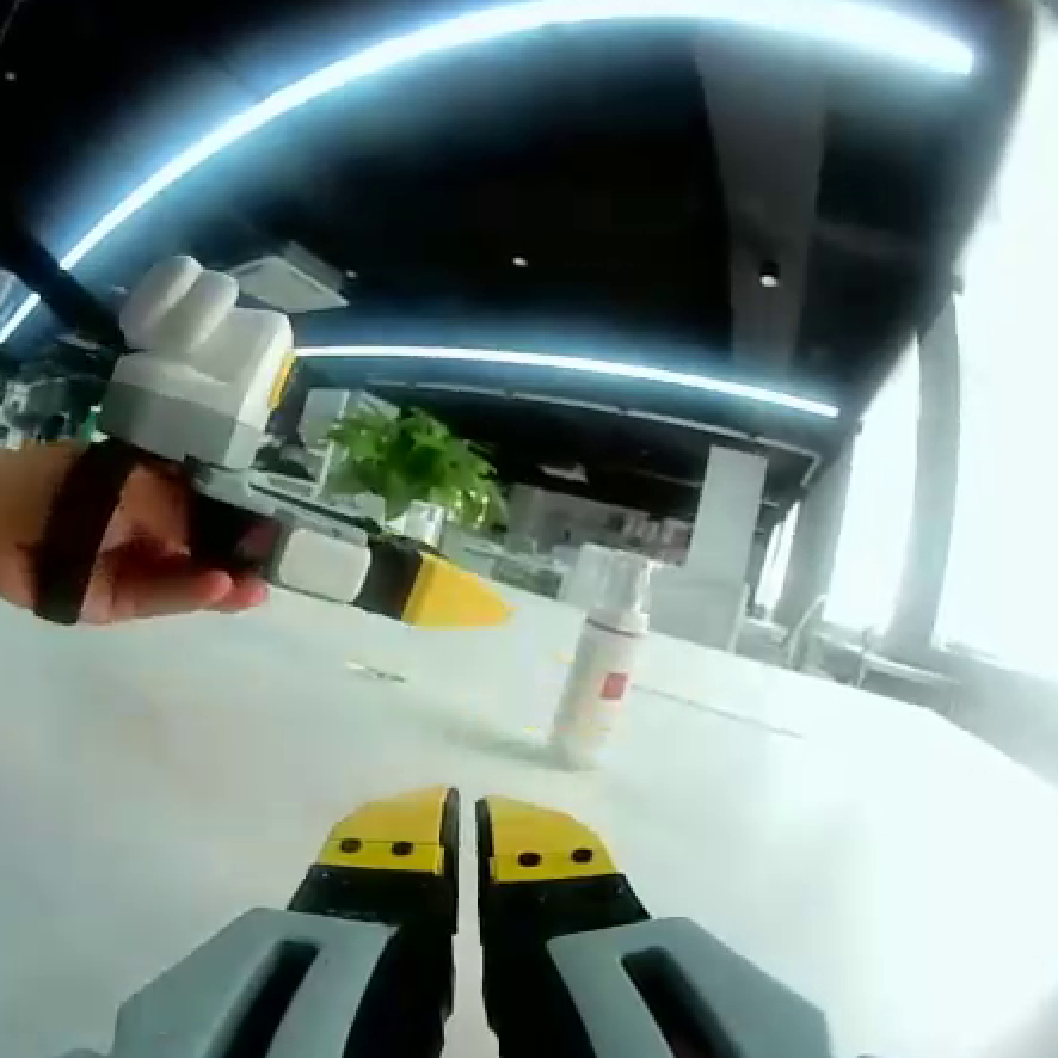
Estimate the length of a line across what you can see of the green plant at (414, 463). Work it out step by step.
Actual size ≈ 28.8 cm
Opposite edges: (345, 458), (492, 470)
Size in the image = √((492 - 345)² + (470 - 458)²) = 147 px
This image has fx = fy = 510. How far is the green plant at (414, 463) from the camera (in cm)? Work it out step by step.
Depth = focal length · actual size / size in the image = 510 · 28.8 / 147 = 99.9 cm
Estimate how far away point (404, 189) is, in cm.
238.1
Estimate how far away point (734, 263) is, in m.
2.198
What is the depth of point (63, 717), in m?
0.143
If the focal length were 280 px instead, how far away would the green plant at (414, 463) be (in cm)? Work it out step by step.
Depth = focal length · actual size / size in the image = 280 · 28.8 / 147 = 54.9 cm
